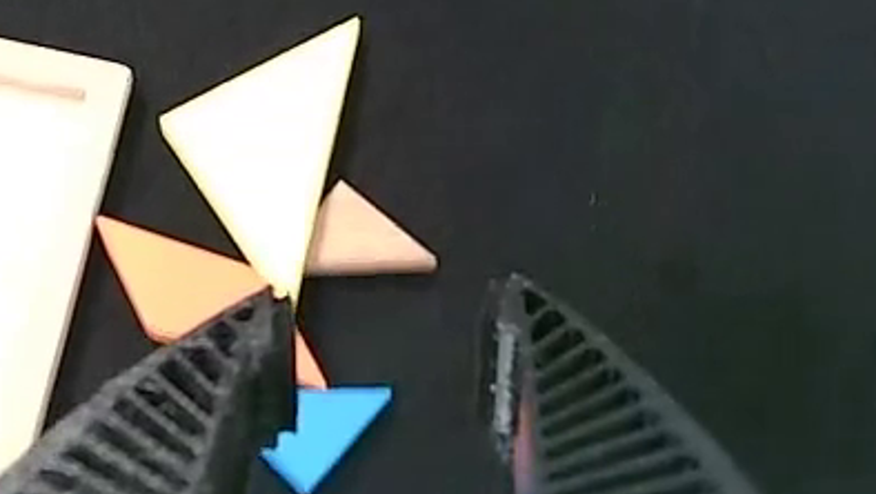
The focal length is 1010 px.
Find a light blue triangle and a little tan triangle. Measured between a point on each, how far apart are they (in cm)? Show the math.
Light blue triangle: pixel (325, 432), depth ≈ 25.6 cm
Little tan triangle: pixel (363, 239), depth ≈ 27.7 cm
Offset across the image ≈ 4.8 cm
Depth offset = 27.7 - 25.6 = 2.1 cm
Total distance = √(offset across the image² + depth offset²) = √(4.8² + 2.1²) = 5.2 cm
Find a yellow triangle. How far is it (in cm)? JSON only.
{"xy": [263, 143], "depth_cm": 28.1}
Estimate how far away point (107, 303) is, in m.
0.26
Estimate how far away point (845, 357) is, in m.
0.29
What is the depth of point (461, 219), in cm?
28.5
